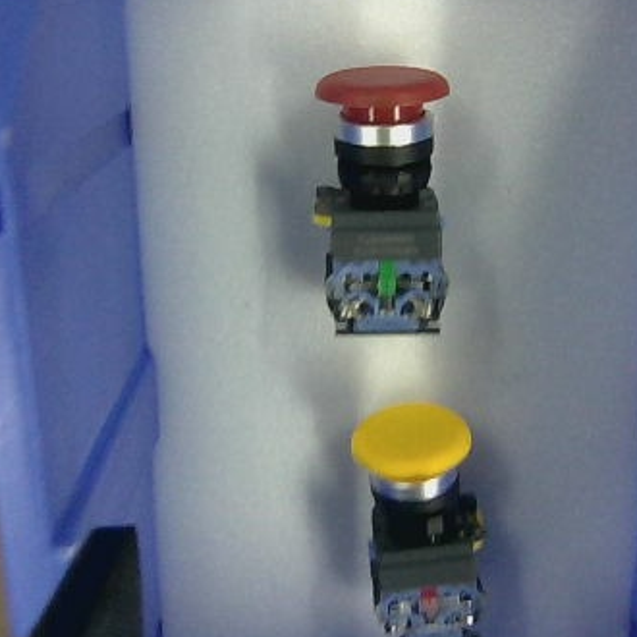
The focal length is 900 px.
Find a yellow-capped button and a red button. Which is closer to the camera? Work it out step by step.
Yellow-capped button: pixel (412, 443), depth ≈ 28.8 cm
Red button: pixel (387, 95), depth ≈ 24.3 cm
Compare the depths: 24.3 < 28.8
Closer to the camera: red button
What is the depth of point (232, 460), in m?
0.31
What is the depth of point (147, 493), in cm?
29.8
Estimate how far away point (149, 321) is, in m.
0.30
